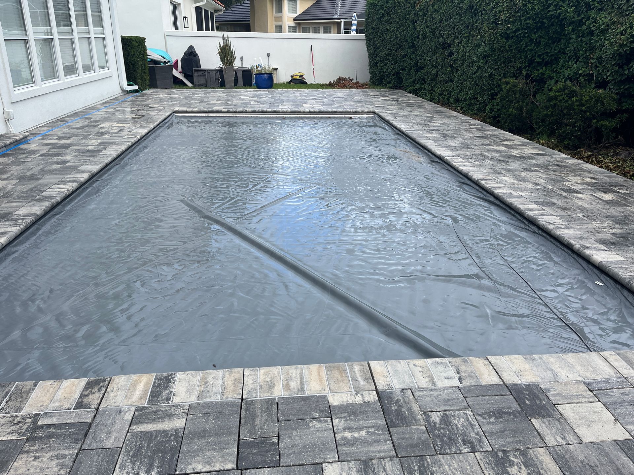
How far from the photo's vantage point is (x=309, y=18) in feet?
93.5

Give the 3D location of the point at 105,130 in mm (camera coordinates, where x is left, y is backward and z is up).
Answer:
(3311, -7395, 1680)

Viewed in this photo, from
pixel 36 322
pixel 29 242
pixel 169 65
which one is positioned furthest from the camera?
pixel 169 65

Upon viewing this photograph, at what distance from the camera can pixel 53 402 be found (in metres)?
2.06

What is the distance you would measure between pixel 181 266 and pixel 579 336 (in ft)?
8.78

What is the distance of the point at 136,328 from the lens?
2775 millimetres

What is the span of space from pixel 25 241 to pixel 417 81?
35.4 feet

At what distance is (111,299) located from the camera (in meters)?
3.06

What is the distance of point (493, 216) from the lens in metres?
4.49

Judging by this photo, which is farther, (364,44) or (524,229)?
(364,44)

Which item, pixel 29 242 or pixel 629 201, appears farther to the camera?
pixel 629 201

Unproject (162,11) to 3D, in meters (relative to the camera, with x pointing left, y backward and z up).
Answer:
(4.71, -14.38, 6.90)

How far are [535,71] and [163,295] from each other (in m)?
7.26

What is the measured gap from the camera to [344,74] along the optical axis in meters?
15.9

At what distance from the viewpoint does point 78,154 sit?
5.96m

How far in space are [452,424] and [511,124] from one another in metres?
7.09

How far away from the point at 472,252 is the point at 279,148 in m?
3.82

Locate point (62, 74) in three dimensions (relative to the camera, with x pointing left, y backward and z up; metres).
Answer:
(4.45, -8.24, 2.85)

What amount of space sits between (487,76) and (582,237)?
19.4 feet

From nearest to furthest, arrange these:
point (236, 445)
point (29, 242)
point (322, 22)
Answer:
point (236, 445), point (29, 242), point (322, 22)

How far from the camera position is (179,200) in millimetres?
4777

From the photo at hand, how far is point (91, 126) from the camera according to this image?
7.61 m

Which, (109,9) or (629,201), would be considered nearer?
(629,201)
